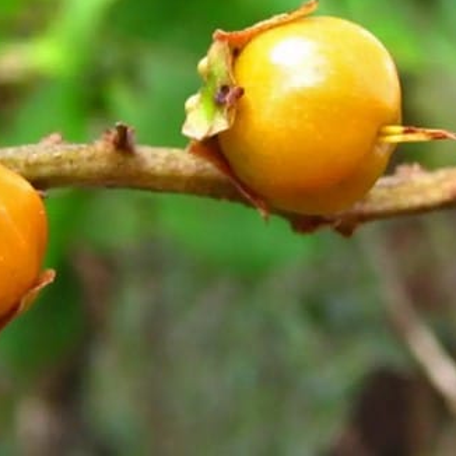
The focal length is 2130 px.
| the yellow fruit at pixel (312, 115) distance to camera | 0.111 metres |
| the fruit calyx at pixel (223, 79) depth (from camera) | 0.113 metres |
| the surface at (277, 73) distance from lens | 0.112 metres |
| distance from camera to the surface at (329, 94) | 0.111 metres |
